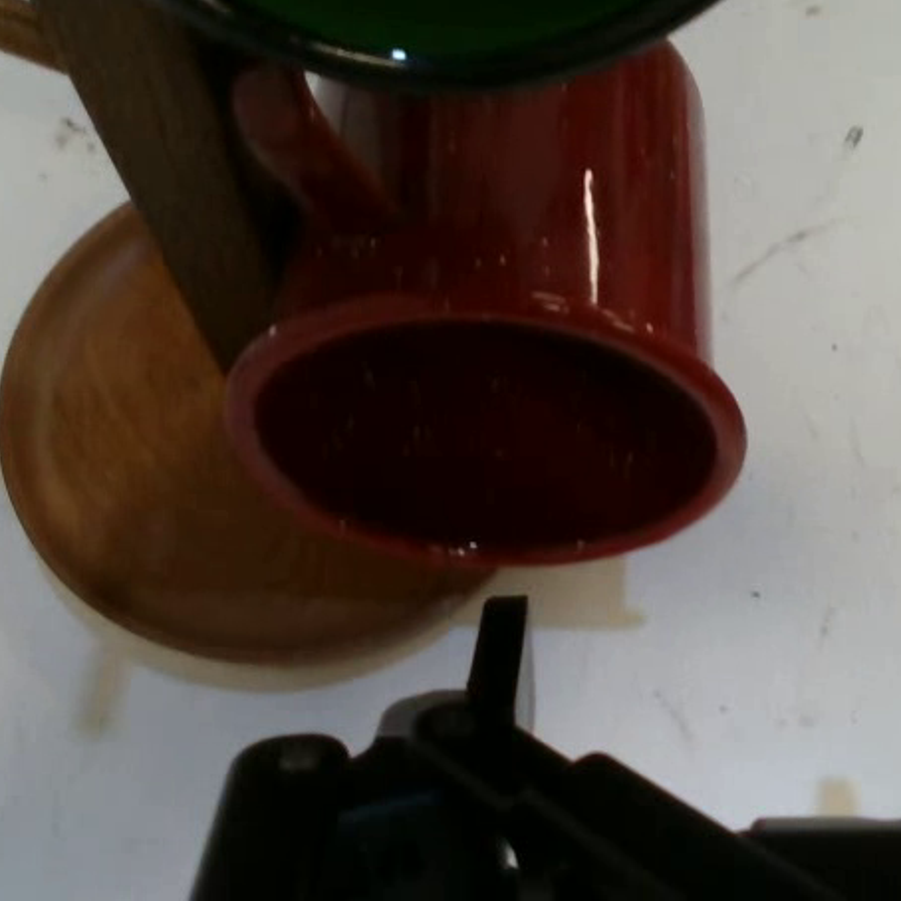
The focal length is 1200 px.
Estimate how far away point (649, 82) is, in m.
0.25
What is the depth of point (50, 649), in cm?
30.8
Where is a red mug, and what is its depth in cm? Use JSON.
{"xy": [481, 384], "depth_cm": 29.0}
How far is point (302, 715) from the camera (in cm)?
30.1
